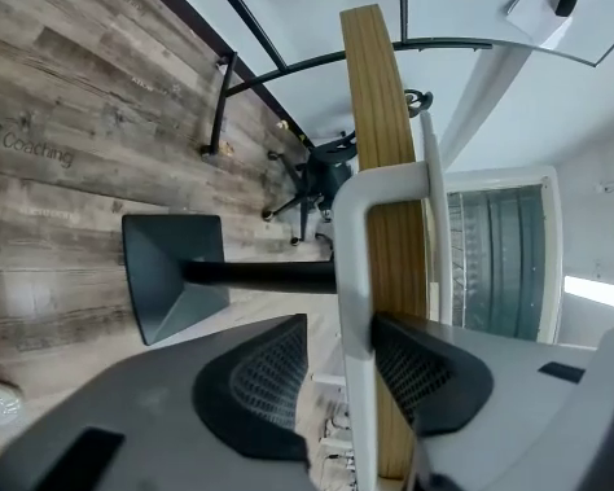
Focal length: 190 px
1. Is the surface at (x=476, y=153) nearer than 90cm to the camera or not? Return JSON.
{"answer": false}
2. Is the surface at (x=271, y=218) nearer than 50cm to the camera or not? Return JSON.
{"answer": false}
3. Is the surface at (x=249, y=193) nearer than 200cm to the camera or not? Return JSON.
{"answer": true}
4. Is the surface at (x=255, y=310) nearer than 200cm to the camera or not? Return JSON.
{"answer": true}
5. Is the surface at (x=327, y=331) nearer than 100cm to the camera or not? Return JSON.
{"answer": false}
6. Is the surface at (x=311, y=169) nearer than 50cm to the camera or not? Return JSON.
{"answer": false}
